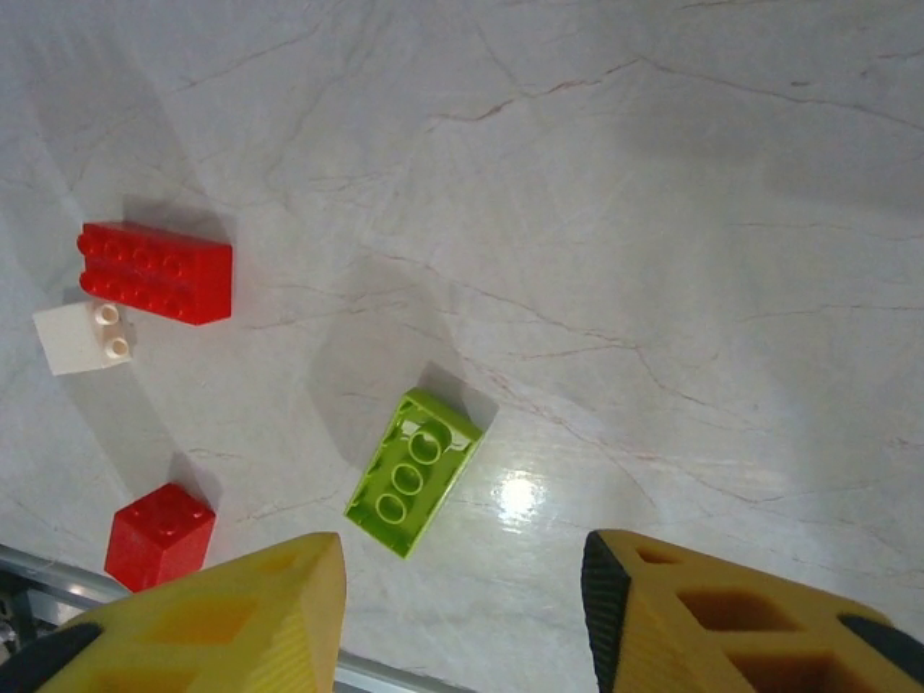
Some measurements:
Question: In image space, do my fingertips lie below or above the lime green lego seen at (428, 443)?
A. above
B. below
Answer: B. below

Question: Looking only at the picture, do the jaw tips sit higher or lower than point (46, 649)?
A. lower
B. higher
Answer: B. higher

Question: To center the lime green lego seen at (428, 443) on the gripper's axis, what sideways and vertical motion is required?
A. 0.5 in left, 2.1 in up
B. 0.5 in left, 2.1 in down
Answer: B. 0.5 in left, 2.1 in down

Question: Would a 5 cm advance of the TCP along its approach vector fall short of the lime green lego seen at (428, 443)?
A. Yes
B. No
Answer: A. Yes

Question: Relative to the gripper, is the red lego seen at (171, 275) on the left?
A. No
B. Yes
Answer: B. Yes

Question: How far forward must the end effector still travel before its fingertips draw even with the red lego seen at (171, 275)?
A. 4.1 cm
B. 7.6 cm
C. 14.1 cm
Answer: C. 14.1 cm

